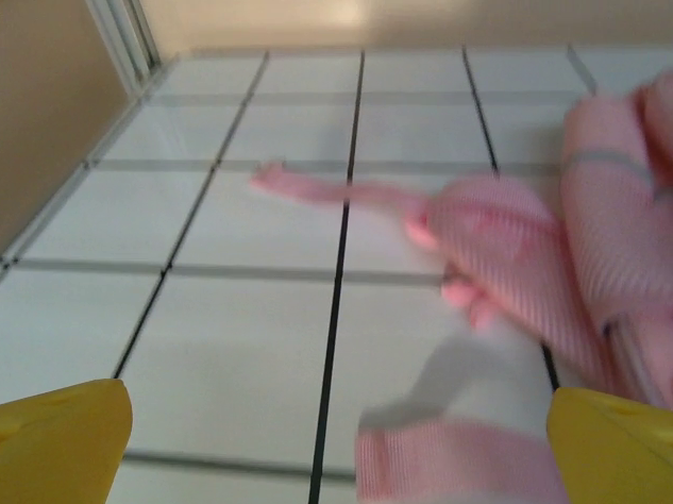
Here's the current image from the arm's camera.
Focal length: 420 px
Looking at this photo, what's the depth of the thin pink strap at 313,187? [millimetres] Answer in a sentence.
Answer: The distance between the lens and the thin pink strap at 313,187 is 284 mm.
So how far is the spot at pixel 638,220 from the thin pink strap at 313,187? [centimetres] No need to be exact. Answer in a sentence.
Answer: As the crow flies, the spot at pixel 638,220 to the thin pink strap at 313,187 is 18 cm.
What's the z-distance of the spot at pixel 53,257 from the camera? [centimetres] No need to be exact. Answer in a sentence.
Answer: The spot at pixel 53,257 appears at a camera distance of 25 cm.
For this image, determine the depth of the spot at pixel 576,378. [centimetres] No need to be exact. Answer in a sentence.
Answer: The depth of the spot at pixel 576,378 is 18 cm.
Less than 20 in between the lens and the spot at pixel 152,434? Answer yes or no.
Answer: Yes.
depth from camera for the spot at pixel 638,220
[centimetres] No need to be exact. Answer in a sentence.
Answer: The depth of the spot at pixel 638,220 is 19 cm.
